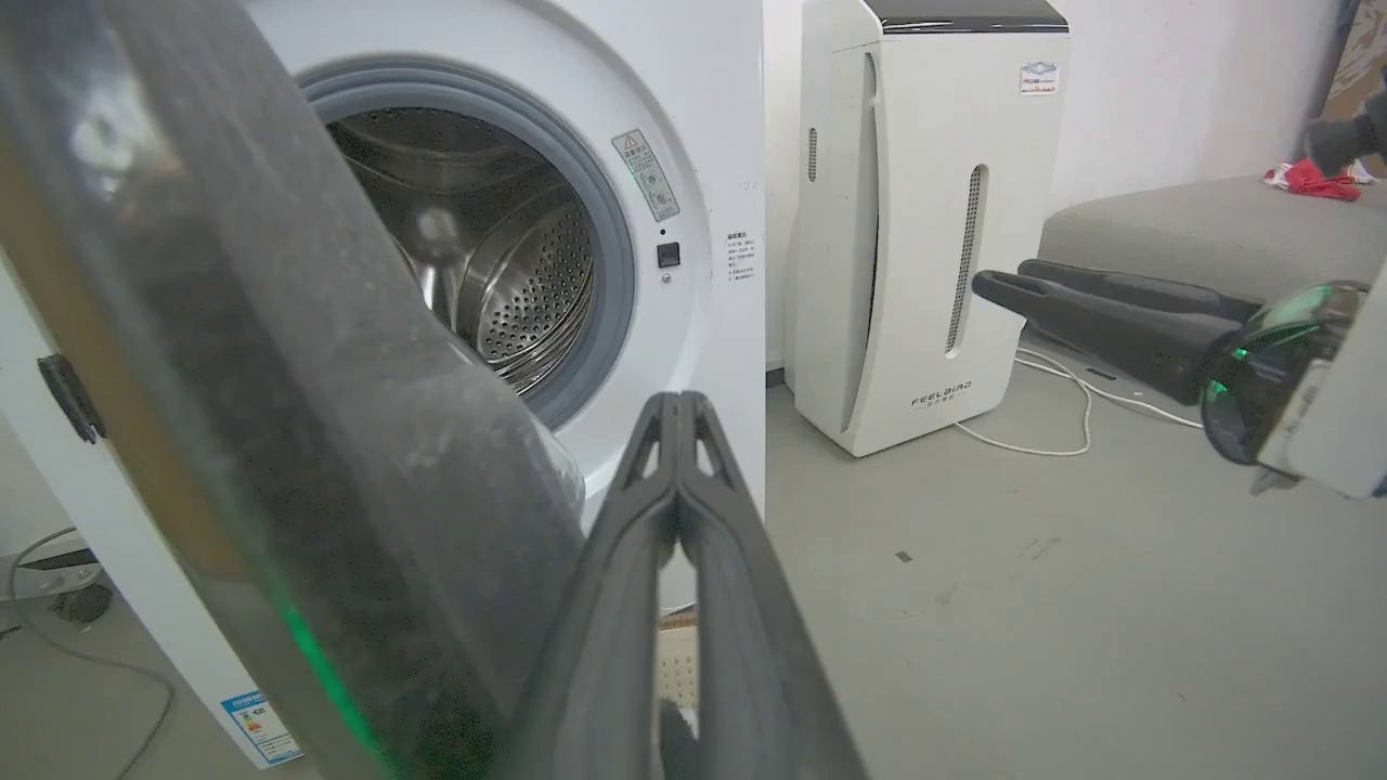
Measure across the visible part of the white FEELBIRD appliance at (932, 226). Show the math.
True size ≈ 40.6 cm
Opposite edges: (798, 219), (1040, 232)
Size in the image = √((1040 − 798)² + (232 − 219)²) = 242 px
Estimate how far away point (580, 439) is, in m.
0.542
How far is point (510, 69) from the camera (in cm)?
39.2
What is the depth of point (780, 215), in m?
1.088
